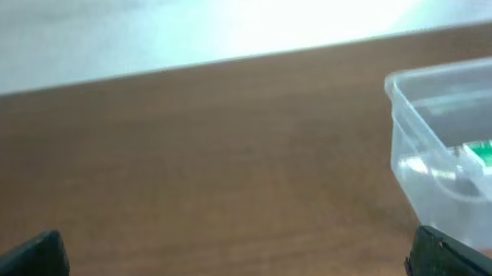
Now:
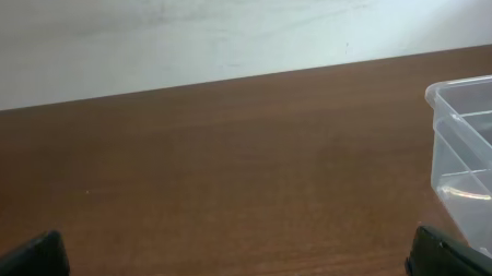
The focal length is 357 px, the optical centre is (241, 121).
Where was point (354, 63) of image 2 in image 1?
[326, 46]
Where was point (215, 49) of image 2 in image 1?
[190, 34]
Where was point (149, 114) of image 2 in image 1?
[126, 100]
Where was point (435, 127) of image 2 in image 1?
[393, 115]
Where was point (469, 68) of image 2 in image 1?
[434, 50]
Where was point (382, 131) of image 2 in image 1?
[349, 115]
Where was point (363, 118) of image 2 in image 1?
[333, 102]
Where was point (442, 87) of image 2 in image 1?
[399, 79]
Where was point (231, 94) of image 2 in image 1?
[207, 79]
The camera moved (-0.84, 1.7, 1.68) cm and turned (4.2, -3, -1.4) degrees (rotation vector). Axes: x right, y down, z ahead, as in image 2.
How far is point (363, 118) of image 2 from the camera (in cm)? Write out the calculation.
Same point in image 1: (333, 102)
Lens distortion: small
With the camera's turn undone = (333, 102) rotated by (-4.2, 3, 1.4) degrees = (353, 131)
Parallax in y = 131 - 118 = 13 px
Pixels from centre = 131 - 121 = 10 px
Depth = (focal length × move down - pixels from centre × move ahead) / parallax = (357 × 1.7 - 10 × 1.68) / 13 = (606.9 - 16.8) / 13 = 590.1 / 13 = 45.4 cm
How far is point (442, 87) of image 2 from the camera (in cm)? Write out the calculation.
Same point in image 1: (399, 79)
Lens distortion: small
With the camera's turn undone = (399, 79) rotated by (-4.2, 3, 1.4) degrees = (422, 109)
Parallax in y = 109 - 87 = 22 px
Pixels from centre = 109 - 121 = -12 px
Depth = (focal length × move down - pixels from centre × move ahead) / parallax = (357 × 1.7 - (-12) × 1.68) / 22 = (606.9 - (-20.16)) / 22 = 627.06 / 22 = 28.5 cm
